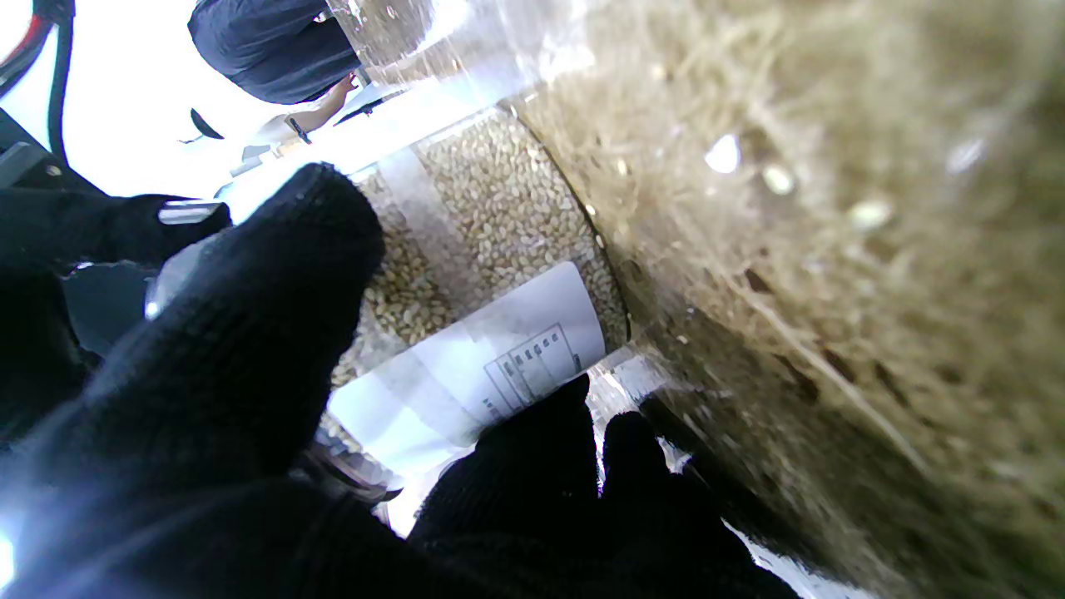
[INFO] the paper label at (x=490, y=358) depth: 0.10 m.
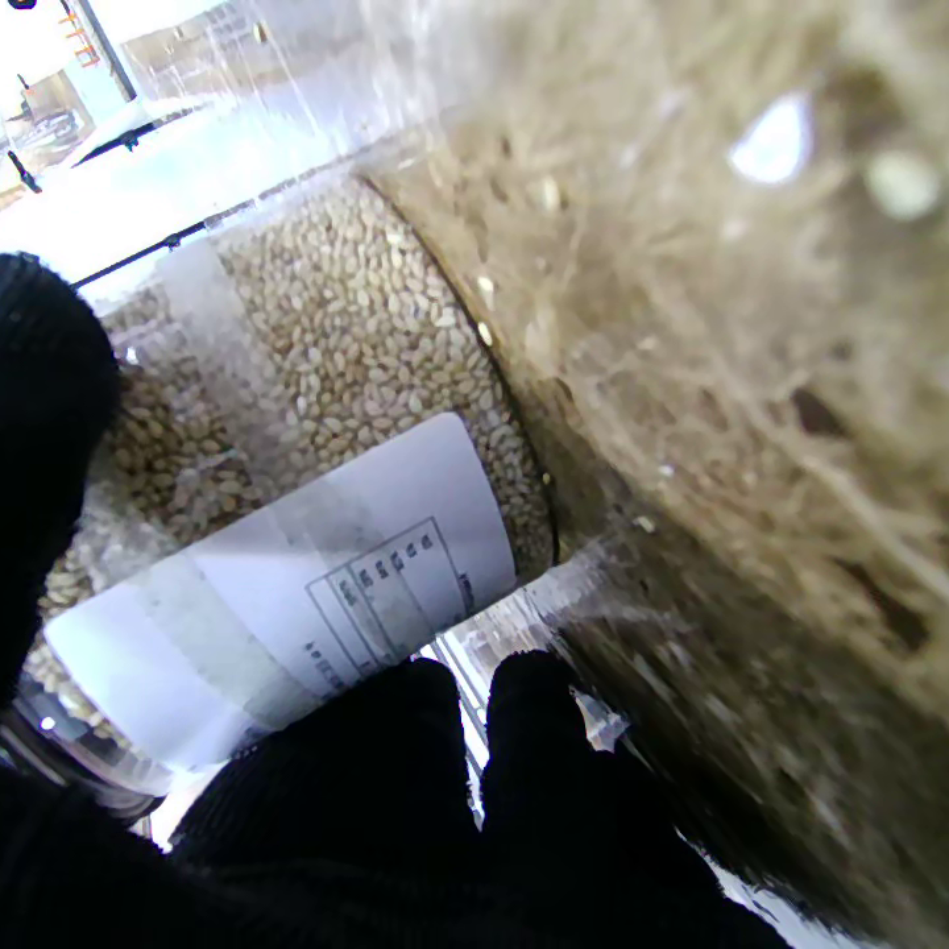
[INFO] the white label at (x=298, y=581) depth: 0.10 m.
